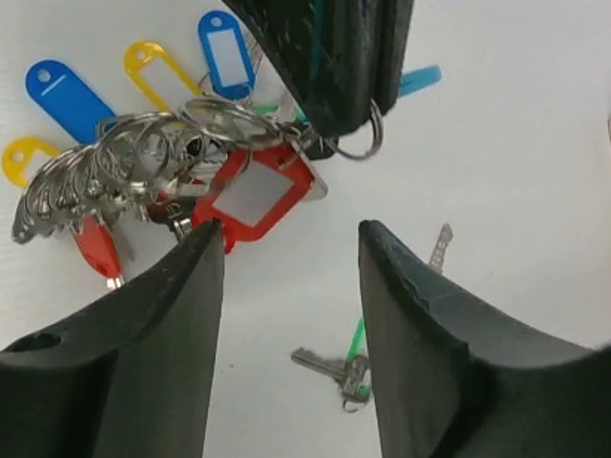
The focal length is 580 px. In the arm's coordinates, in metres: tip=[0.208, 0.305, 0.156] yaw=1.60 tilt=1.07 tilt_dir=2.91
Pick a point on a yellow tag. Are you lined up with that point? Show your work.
Yellow tag: pixel (152, 67)
Going straight down, the gripper lands at: (165, 234)
Gap right in the picture ≈ -0.009 m
Gap up in the picture ≈ 0.081 m
Picture right, in the arm's axes = (cos(yaw), sin(yaw)) = (cos(1.60), sin(1.60)) = (-0.029, 1.000)
Picture up, in the arm's axes = (-sin(yaw), cos(yaw)) = (-1.000, -0.029)
Move = gap right × picture right + gap up × picture up = -0.009 × (-0.029, 1.000) + 0.081 × (-1.000, -0.029) = (-0.081, -0.011) m
Goal = tip + move = (0.208, 0.305) + (-0.081, -0.011) = (0.127, 0.294) m
Distance to move = √((-0.081)² + (-0.011)²) = 0.082 m
Lined up (within 0.02 m)? 0.082 ≥ 0.02, so no
